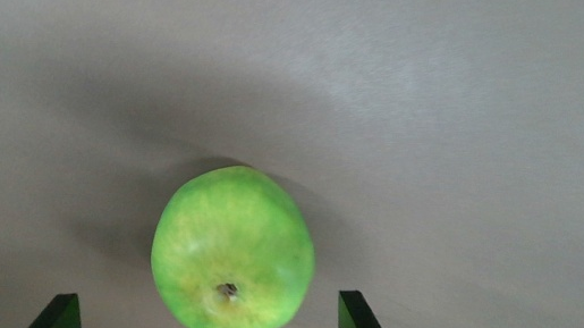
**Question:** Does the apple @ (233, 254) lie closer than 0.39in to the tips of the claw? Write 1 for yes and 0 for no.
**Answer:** 0

